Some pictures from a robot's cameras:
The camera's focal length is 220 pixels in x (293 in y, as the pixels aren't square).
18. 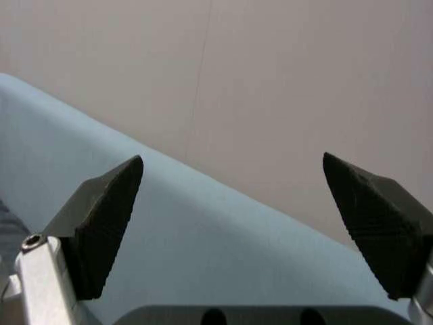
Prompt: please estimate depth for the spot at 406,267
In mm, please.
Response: 73 millimetres.

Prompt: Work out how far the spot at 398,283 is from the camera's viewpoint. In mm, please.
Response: 77 millimetres.

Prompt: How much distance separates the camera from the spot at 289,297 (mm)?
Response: 368 millimetres.

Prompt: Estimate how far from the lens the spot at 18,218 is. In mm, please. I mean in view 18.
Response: 841 millimetres.

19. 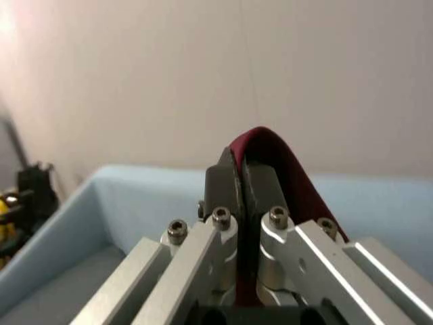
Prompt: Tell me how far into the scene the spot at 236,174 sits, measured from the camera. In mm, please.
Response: 116 millimetres.

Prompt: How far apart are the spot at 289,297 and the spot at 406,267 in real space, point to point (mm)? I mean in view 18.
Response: 335 millimetres.

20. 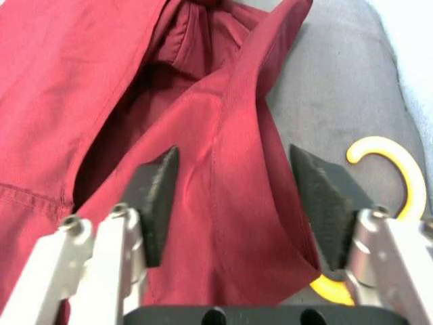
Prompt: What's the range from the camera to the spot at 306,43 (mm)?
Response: 249 millimetres.

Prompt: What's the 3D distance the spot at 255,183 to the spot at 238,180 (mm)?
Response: 10 millimetres.

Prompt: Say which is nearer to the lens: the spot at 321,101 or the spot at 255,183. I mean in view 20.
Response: The spot at 255,183.

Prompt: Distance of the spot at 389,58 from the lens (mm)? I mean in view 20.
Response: 231 millimetres.

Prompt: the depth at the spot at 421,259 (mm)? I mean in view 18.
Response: 71 millimetres.

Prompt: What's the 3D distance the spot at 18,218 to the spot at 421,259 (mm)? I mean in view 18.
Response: 1140 millimetres.

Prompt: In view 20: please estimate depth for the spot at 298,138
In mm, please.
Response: 214 millimetres.

